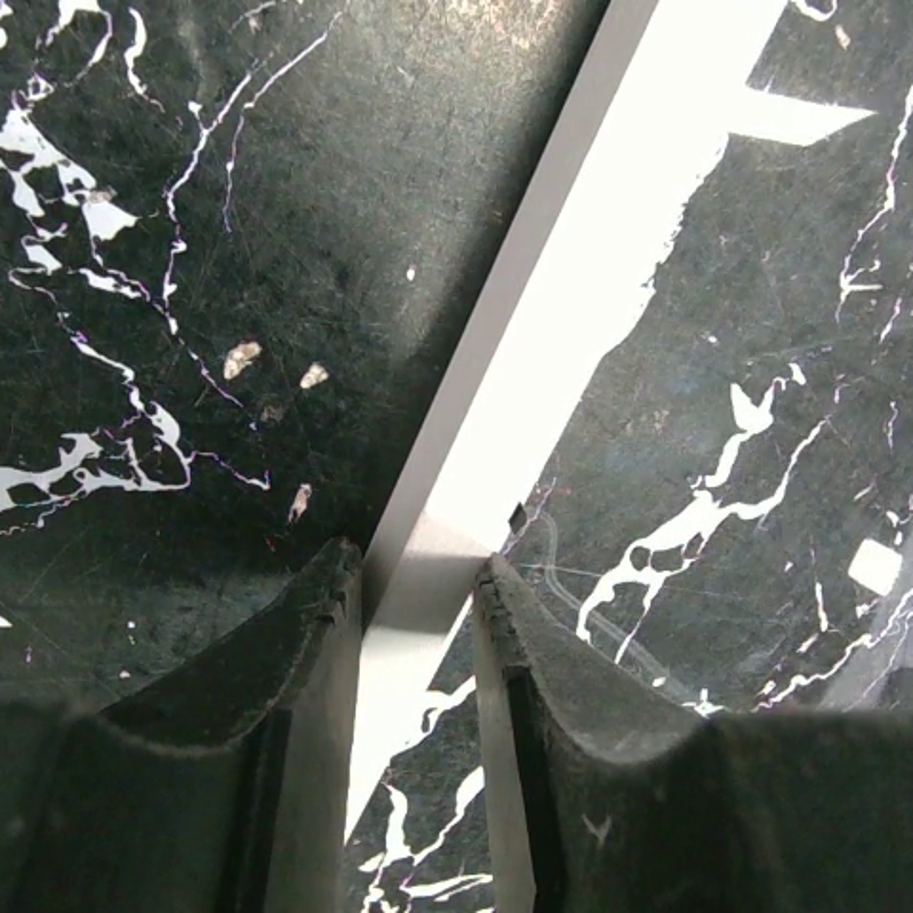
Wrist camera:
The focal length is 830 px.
Check the distance from my fingertips to the white strip seen at (659,103). Use cm. -> The white strip seen at (659,103) is 8.4 cm away.
